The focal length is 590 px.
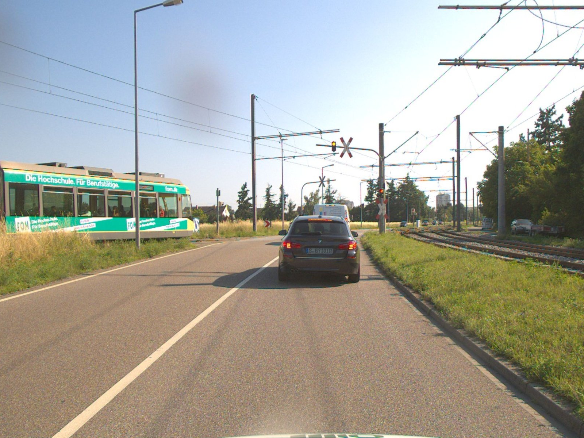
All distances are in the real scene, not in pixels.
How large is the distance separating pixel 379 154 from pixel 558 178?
44.6 feet

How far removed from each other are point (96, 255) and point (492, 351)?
1421 centimetres

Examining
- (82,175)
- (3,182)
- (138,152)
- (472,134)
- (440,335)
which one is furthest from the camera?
(472,134)

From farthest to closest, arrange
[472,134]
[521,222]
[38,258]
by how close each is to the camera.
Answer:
[521,222] > [472,134] > [38,258]

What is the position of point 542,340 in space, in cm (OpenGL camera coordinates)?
(256, -118, -597)

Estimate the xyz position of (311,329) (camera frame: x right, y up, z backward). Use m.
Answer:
(0.26, -1.41, -7.92)

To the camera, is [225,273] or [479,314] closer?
[479,314]

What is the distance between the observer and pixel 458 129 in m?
65.6

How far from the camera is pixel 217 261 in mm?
18491

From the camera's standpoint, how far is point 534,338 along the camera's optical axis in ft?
20.5

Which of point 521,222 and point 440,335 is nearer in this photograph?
point 440,335

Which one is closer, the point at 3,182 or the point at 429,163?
the point at 3,182

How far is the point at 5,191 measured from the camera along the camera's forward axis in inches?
887

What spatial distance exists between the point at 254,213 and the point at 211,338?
40018 mm

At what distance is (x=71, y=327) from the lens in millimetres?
7959

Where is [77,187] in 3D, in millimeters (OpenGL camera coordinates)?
(-9339, 1297, -25879)

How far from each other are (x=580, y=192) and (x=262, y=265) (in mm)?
32185

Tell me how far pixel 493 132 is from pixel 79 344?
123ft

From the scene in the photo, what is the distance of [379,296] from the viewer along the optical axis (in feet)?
36.4

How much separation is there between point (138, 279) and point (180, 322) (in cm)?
578

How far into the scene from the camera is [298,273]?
13463 millimetres

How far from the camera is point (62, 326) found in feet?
26.5

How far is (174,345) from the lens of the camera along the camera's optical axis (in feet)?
22.9
